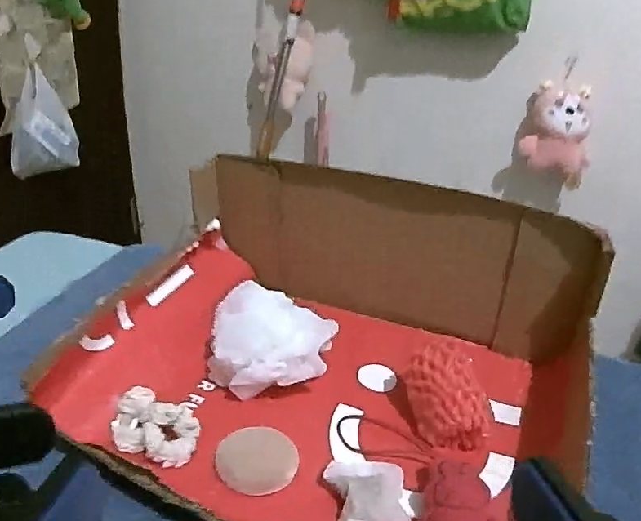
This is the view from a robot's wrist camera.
Input: Give me the direct distance from the spot at column 429, row 60 to the spot at column 145, row 389.
A: 2383 mm
B: 1134 mm
C: 782 mm
D: 1644 mm
Output: B
Input: How far off is the spot at column 509, row 279 from the spot at column 273, row 471?
A: 239 mm
B: 463 mm
Output: A
Input: How much depth separates the spot at column 618, row 367 from the spot at column 425, row 76?
A: 809 mm
B: 1184 mm
C: 553 mm
Output: A
